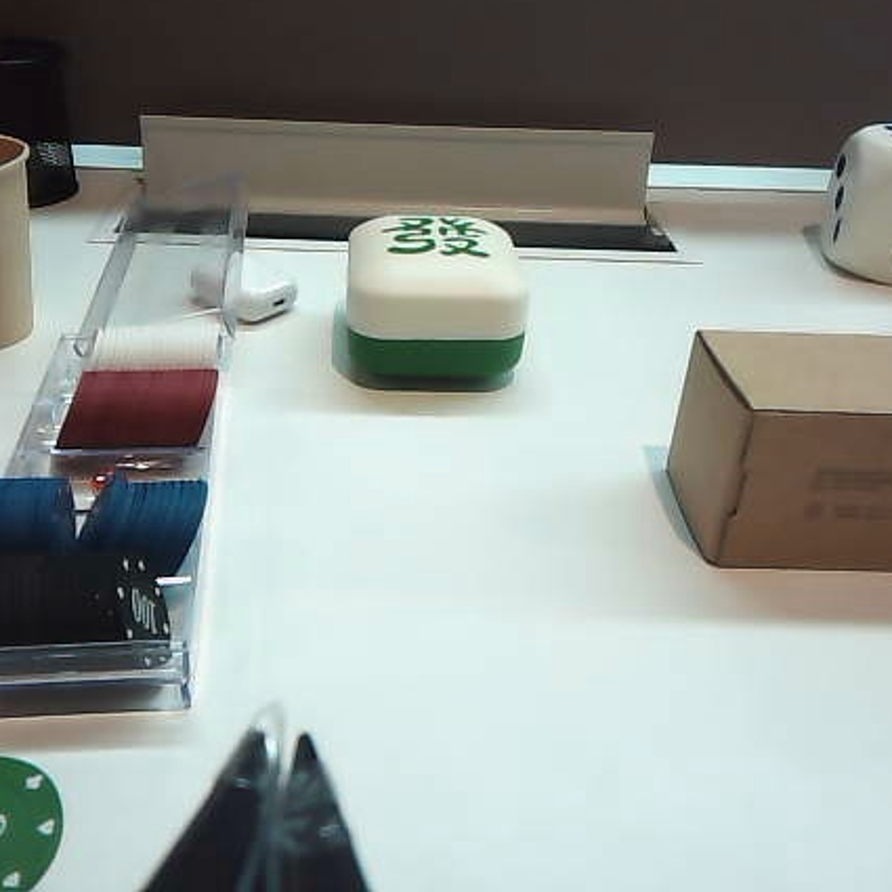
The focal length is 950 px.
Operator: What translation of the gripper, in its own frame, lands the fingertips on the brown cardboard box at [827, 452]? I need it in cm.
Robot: Right 16.6 cm, then down 10.0 cm, then forward 21.6 cm
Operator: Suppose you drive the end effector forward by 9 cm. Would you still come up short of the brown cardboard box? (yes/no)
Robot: Yes
